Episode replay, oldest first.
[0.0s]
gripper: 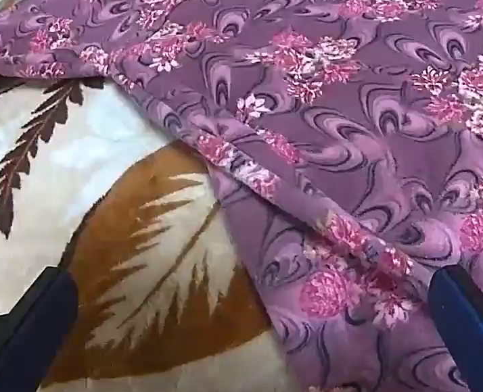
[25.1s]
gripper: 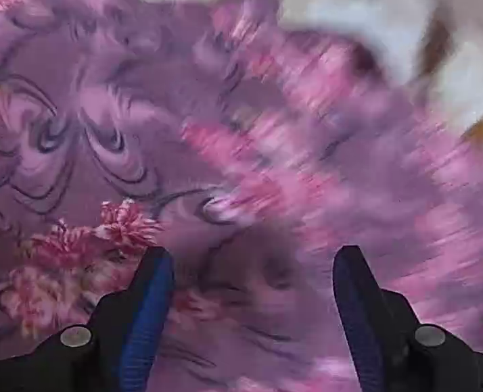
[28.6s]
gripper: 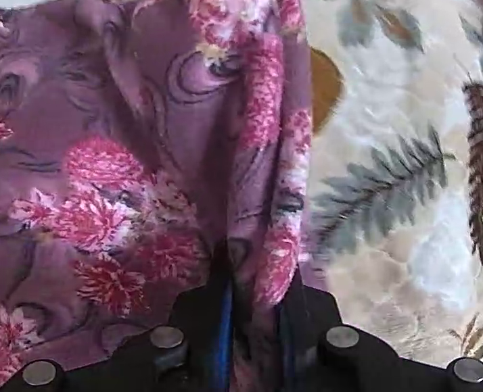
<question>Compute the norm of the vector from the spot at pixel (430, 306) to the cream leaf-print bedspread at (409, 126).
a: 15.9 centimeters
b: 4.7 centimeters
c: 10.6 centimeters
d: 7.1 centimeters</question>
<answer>a</answer>
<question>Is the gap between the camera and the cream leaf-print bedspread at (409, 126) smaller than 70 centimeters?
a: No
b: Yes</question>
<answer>b</answer>
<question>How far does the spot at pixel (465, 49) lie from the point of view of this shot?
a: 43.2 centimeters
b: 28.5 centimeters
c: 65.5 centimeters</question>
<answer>a</answer>
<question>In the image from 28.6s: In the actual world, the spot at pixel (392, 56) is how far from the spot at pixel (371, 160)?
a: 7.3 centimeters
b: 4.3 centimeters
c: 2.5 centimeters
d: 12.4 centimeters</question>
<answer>d</answer>
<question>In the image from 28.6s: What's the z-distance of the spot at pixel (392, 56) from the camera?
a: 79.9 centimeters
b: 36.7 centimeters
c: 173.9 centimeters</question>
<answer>b</answer>
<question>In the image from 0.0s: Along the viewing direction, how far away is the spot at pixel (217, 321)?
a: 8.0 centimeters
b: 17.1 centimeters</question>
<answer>b</answer>
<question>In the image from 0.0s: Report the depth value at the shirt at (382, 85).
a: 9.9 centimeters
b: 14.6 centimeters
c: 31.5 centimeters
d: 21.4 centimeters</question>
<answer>d</answer>
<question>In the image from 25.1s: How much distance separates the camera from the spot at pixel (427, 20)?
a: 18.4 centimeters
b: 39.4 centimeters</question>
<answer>b</answer>
